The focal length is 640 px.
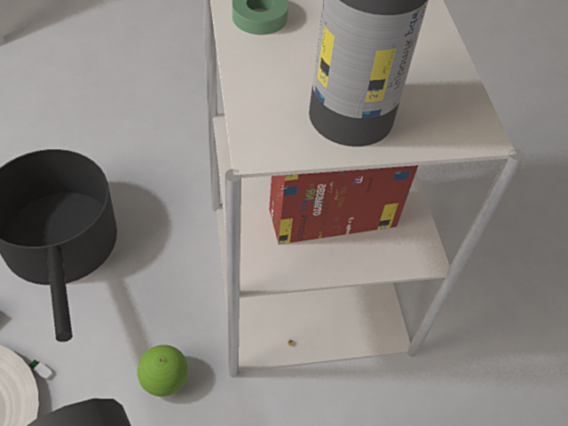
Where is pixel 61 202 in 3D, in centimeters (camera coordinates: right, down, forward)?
(-39.8, -1.8, 114.9)

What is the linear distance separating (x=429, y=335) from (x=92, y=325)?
1.772ft

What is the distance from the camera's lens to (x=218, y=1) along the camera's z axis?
764 mm

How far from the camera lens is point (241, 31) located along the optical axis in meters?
0.733

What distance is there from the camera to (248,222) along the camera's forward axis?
0.862 m

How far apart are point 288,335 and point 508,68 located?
33.03 inches

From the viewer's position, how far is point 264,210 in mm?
875

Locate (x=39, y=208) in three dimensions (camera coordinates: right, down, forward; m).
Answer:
(-0.434, -0.009, 1.140)

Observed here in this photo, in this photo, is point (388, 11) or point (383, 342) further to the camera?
point (383, 342)

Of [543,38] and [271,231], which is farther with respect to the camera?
[543,38]

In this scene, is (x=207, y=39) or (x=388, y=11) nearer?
(x=388, y=11)

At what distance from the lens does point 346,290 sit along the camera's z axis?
1077 millimetres

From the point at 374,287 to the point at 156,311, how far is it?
0.363 metres

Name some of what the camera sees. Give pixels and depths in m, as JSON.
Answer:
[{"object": "plug", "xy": [41, 369], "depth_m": 0.959}, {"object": "pot", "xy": [48, 215], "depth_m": 1.132}]

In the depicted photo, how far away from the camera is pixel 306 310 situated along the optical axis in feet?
3.448

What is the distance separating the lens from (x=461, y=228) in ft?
3.860

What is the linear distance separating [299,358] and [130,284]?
30.6 cm

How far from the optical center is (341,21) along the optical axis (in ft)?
1.749
